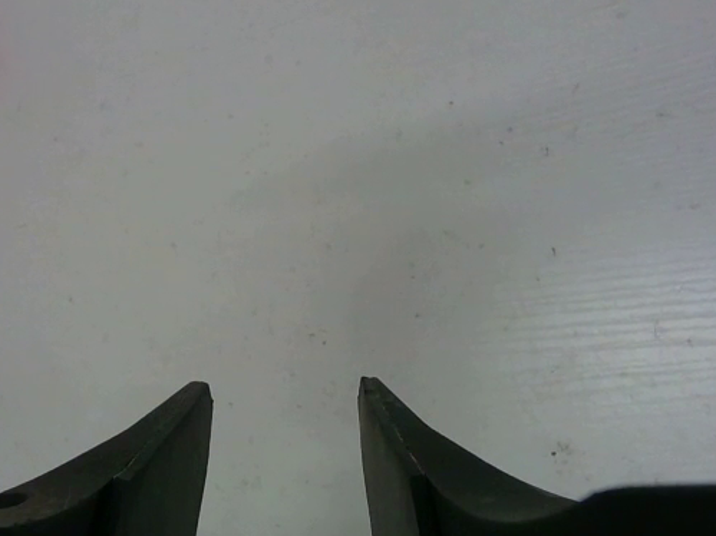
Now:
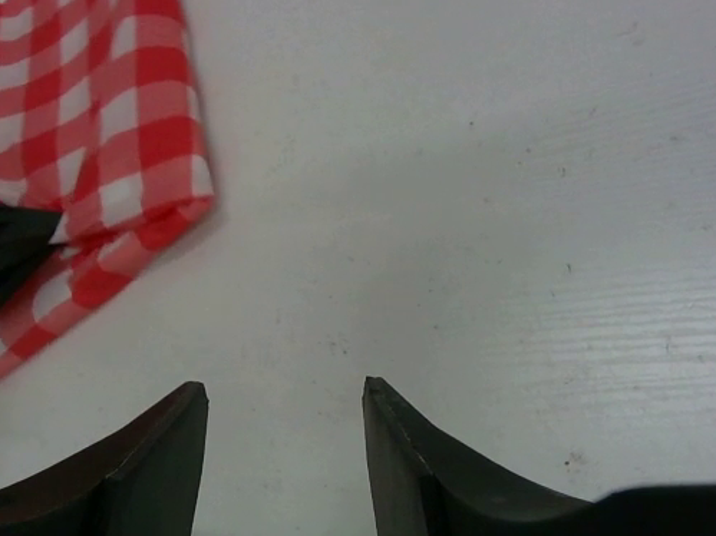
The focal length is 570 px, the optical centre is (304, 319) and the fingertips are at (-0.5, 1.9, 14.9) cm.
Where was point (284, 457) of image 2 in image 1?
[264, 453]
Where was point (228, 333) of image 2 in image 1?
[204, 325]
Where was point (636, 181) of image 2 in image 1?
[621, 159]
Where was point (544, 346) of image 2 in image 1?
[529, 333]
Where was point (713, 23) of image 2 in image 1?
out of view
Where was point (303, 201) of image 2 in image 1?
[278, 187]
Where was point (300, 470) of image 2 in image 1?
[280, 466]
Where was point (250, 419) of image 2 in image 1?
[228, 414]
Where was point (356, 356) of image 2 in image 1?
[336, 347]
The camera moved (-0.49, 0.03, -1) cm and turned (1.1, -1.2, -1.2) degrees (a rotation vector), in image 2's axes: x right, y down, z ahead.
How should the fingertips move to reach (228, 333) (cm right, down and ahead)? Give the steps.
In image 1: (204, 325)
Lens distortion: small
With the camera's turn undone = (204, 325) rotated by (-1.1, 1.2, 1.2) degrees = (216, 334)
Disparity in x = 216 − 228 = -12 px
Pixels from centre = 216 − 304 = -88 px
Depth = (focal length × move right − pixels from centre × move ahead) ÷ disparity = (570 × (-0.49) − (-88) × (-1)) ÷ (-12) = (-279.3 − 88) ÷ (-12) = -367.3 ÷ (-12) = 30.6 cm
Right of the camera = (x − centre x) × depth ÷ focal length = (228 − 304) × 30.6 ÷ 570 = -4.1 cm
Down from the camera = (y − centre y) × depth ÷ focal length = (333 − 319) × 30.6 ÷ 570 = 0.8 cm
From the fingertips = (right, down, depth) − fingertips = (-4.1, 0.8, 30.6) − (-0.5, 1.9, 14.9) = (-3.6, -1.1, 15.7) cm
Is that point where the fingertips would close? no
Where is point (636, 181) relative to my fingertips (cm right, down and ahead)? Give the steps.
In image 1: (621, 159)
Lens distortion: small
With the camera's turn undone = (621, 159) rotated by (-1.1, 1.2, 1.2) degrees = (638, 176)
Disparity in y = 176 − 181 = -5 px, too small to triangulate
Depth ≈ 22.2 cm
Right of the camera ≈ 13.1 cm
Down from the camera ≈ -5.5 cm
From the fingertips = (right, down, depth) − fingertips = (13.1, -5.5, 22.2) − (-0.5, 1.9, 14.9) = (13.6, -7.4, 7.3) cm
Is that point where the fingertips would close? no
